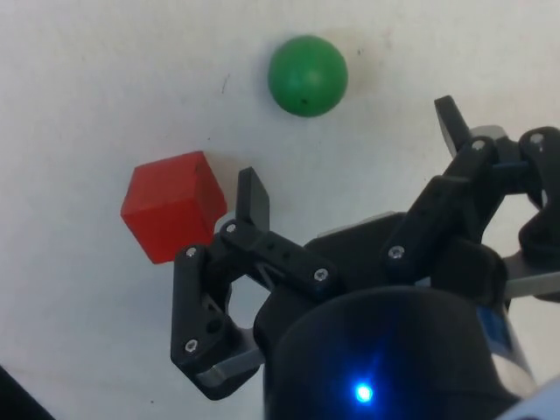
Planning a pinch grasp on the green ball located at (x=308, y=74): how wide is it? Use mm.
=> That'd be about 43 mm.
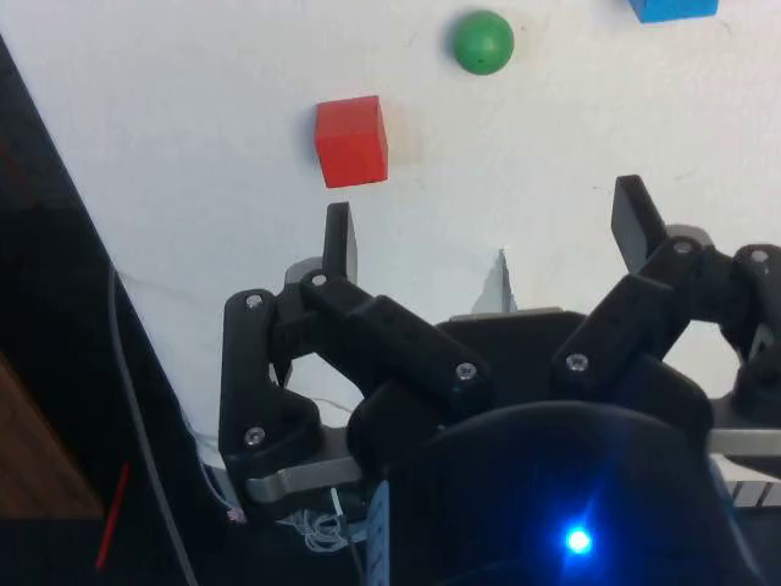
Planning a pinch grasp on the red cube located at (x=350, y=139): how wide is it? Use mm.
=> That'd be about 54 mm.
